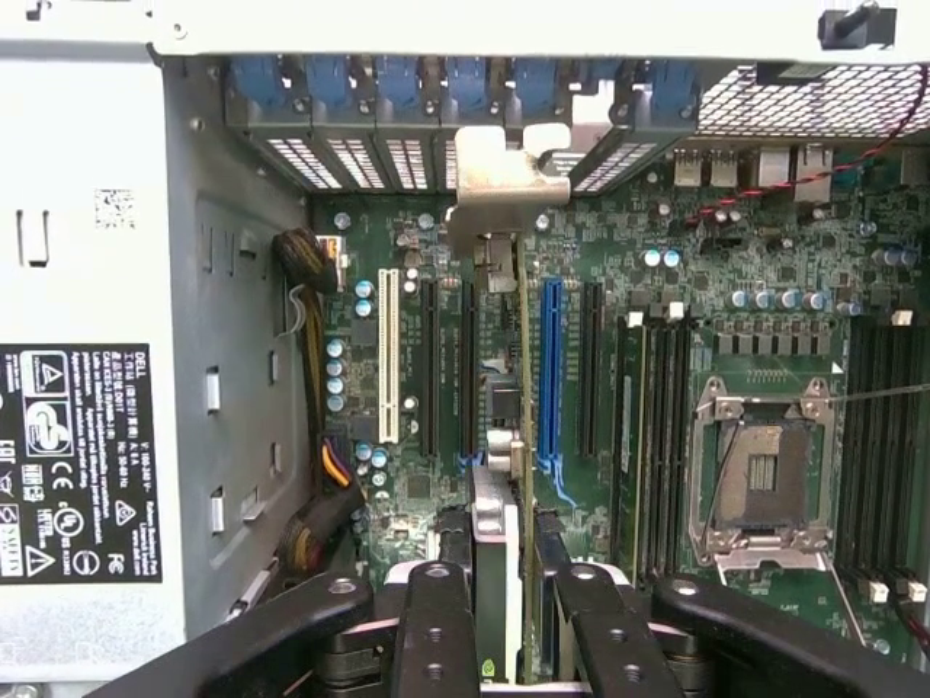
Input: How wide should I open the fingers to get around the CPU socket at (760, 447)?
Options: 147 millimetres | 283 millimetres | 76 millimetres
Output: 76 millimetres
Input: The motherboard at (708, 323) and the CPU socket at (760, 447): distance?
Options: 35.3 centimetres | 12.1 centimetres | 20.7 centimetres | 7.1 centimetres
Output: 7.1 centimetres
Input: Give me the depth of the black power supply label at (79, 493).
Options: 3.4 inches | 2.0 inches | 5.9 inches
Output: 5.9 inches
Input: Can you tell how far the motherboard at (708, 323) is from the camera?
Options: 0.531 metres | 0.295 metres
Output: 0.295 metres
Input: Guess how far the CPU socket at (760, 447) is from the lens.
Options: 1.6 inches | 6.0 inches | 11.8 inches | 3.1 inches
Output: 11.8 inches
